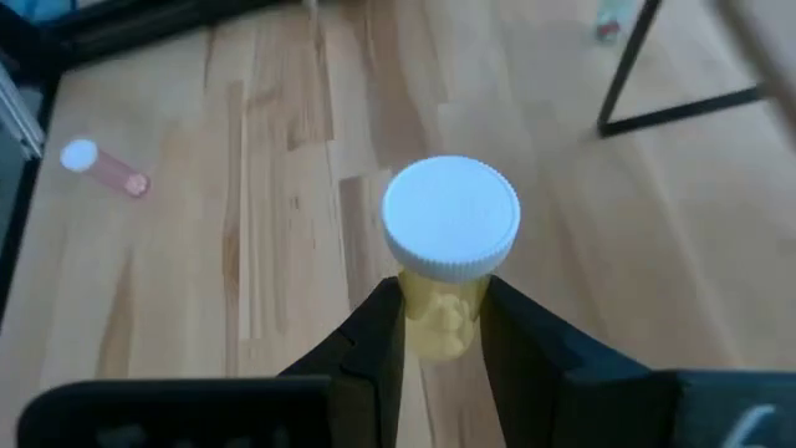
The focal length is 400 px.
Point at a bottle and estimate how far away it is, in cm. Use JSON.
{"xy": [449, 203], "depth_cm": 7.7}
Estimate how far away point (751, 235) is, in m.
0.244
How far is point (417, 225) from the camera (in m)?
0.075
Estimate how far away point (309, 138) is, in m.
0.346
